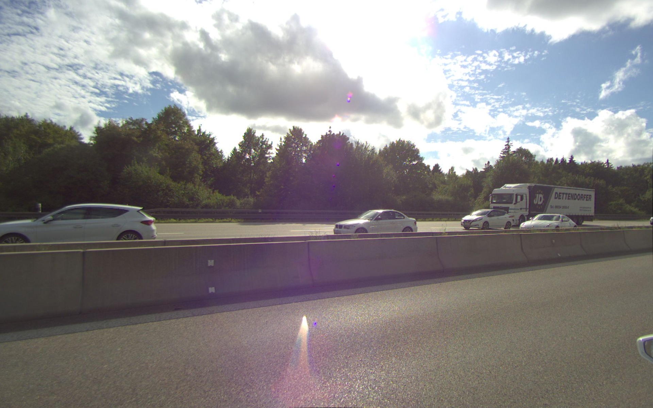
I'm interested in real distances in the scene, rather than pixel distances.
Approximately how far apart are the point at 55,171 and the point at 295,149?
2223 centimetres

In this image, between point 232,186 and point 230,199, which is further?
point 232,186

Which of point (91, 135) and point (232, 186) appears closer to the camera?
point (91, 135)

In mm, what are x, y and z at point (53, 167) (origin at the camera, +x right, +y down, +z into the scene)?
(-24501, -3317, 29742)

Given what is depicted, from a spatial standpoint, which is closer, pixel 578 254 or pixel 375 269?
pixel 375 269

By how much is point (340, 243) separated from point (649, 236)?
16097 mm

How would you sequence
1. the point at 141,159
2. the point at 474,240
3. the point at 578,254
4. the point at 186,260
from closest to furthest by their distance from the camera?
1. the point at 186,260
2. the point at 474,240
3. the point at 578,254
4. the point at 141,159

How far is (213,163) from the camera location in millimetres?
48088

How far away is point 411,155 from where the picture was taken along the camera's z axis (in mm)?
59271

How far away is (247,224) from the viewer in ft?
74.3

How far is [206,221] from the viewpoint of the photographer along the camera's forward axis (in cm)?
2512

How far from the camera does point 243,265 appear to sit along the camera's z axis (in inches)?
227

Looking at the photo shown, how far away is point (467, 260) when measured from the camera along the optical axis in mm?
8510

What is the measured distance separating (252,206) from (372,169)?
1915cm

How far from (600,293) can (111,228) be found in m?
12.2

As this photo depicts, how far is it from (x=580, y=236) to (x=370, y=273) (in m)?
9.38

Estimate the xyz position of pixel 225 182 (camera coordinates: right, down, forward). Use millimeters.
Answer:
(-14230, -3154, 46152)

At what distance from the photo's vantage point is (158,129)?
36537 millimetres

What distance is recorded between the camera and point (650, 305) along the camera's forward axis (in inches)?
210

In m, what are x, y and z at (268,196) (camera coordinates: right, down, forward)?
(-6.38, -1.04, 35.52)

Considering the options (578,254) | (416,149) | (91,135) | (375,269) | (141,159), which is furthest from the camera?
(416,149)

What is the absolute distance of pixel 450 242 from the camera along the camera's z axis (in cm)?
845

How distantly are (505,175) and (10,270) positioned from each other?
213 ft
